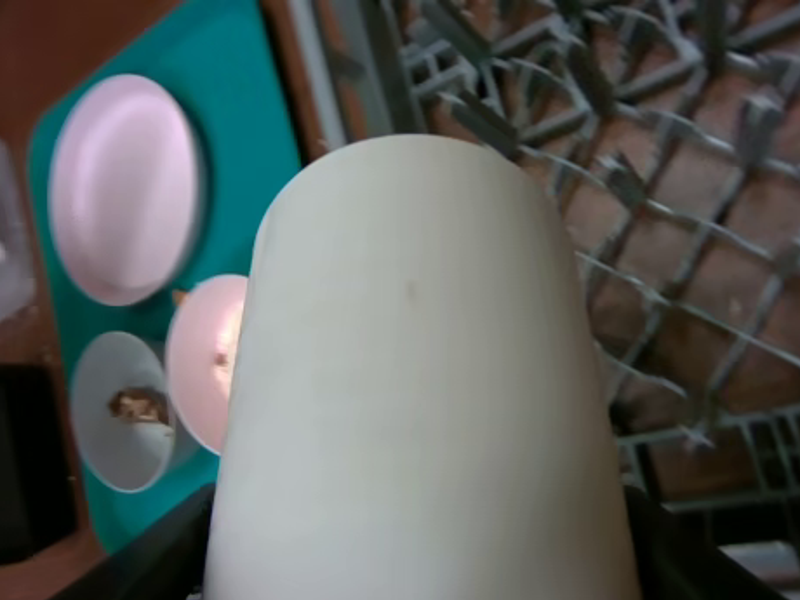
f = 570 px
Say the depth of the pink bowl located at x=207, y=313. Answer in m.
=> 0.39
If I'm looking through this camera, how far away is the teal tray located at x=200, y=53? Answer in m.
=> 0.44
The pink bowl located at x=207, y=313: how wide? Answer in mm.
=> 38
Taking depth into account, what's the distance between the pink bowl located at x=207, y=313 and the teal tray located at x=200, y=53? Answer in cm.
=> 21
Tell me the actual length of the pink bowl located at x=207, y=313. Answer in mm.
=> 106
